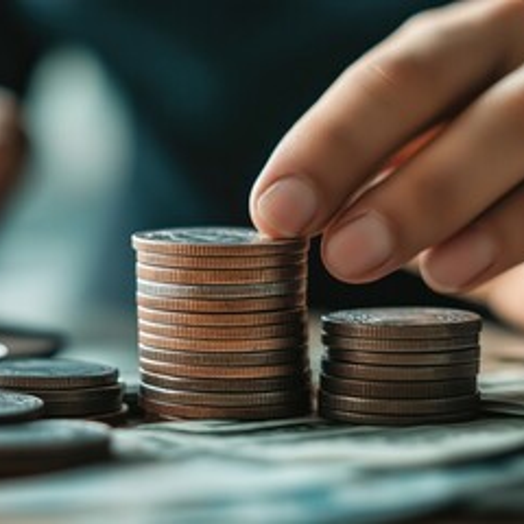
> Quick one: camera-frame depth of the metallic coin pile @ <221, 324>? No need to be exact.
~32 cm
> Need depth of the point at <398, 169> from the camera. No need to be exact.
~33 cm
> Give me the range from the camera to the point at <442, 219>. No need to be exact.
~33 cm
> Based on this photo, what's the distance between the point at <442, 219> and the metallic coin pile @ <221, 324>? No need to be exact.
~4 cm
